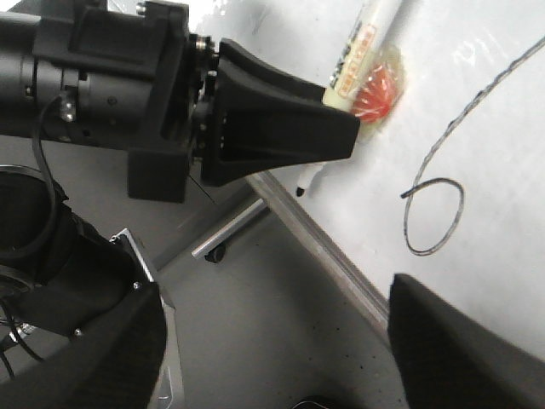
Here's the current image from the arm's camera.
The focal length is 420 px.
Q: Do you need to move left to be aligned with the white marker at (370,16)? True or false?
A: False
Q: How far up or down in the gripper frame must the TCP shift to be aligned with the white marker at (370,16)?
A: 8.0 cm up
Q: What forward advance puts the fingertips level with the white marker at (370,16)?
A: 11.3 cm
